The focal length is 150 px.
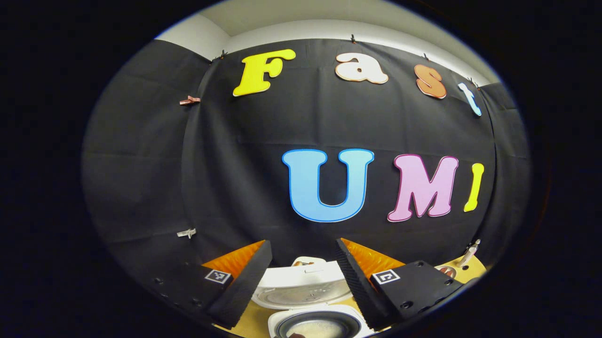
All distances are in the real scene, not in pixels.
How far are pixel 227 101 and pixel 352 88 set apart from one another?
56.4 cm

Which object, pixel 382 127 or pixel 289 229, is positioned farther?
pixel 289 229

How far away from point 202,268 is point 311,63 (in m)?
0.784

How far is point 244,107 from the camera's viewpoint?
57.6 cm

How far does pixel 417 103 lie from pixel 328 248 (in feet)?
2.600

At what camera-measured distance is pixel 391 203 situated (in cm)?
48.4

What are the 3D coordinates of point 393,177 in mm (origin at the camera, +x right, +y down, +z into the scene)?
(339, 20, 476)

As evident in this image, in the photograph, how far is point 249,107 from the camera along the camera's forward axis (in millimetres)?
571

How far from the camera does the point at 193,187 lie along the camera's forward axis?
56.7 cm

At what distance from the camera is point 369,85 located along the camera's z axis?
18.30 inches

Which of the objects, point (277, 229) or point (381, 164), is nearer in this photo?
point (381, 164)

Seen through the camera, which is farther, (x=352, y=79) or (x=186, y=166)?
(x=186, y=166)

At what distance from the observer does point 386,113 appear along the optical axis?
18.20 inches

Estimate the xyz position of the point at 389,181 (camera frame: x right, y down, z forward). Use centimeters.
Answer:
(32.4, 3.8, 48.0)

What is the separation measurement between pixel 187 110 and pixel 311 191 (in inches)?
29.43

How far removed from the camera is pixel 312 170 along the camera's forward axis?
537 mm

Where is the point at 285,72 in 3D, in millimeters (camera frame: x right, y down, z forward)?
(-71, -509, 535)

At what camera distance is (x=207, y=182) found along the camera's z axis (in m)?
0.590

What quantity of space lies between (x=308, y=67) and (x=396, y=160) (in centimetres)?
57.6

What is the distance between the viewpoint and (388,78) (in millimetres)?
439

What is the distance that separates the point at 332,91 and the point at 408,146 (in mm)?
381
